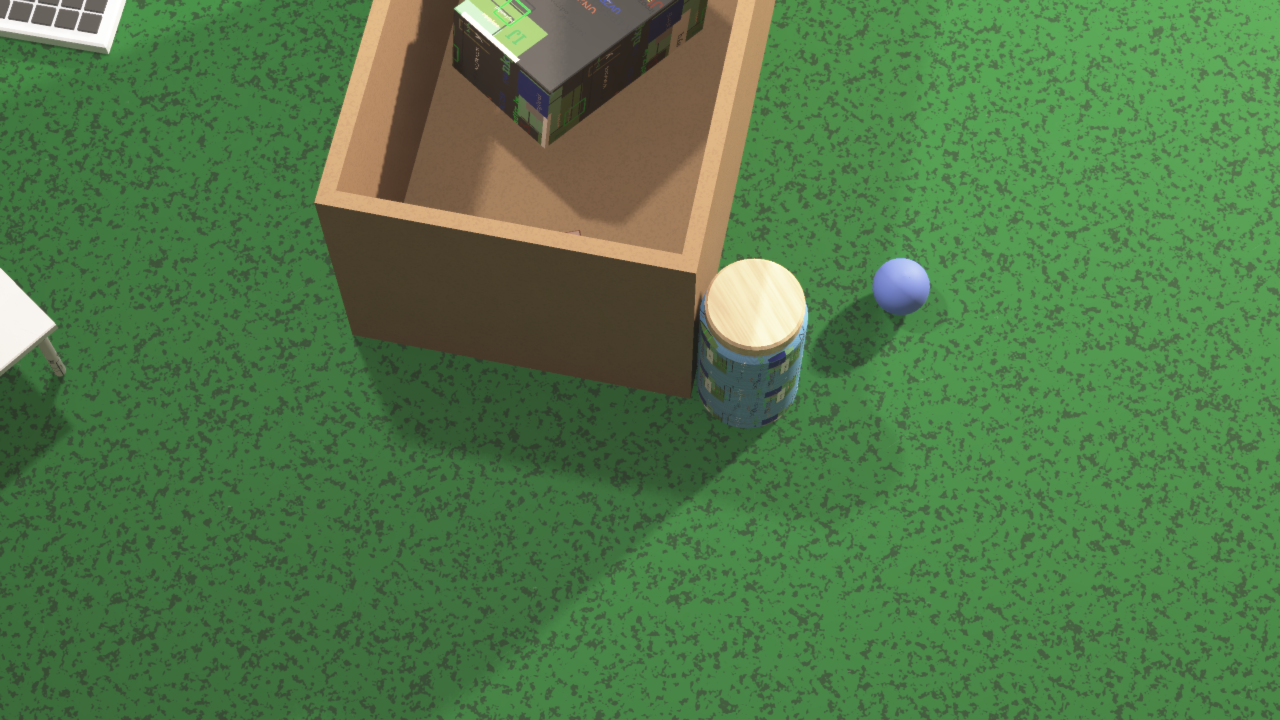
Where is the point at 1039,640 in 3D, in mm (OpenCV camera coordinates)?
(285, 200, 1670)

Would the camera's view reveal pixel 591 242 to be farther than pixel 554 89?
No

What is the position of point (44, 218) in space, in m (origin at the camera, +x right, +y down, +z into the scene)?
(-0.459, -0.109, 1.804)

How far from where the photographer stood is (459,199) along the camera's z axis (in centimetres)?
180.6

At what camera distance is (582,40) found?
1.697m

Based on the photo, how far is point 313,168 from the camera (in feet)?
5.973

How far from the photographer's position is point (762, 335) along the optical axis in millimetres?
1604

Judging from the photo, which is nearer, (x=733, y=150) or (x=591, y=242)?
(x=591, y=242)

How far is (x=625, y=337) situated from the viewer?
1.663m

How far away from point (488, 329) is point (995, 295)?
0.389 m

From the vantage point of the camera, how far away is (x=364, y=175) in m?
1.646

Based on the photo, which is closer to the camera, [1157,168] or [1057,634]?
[1057,634]

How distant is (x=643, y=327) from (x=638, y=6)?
24.9cm

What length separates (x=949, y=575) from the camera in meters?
1.690

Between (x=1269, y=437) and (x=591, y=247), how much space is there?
546 mm

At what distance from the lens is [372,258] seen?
5.338 feet

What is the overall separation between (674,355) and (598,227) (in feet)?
0.547
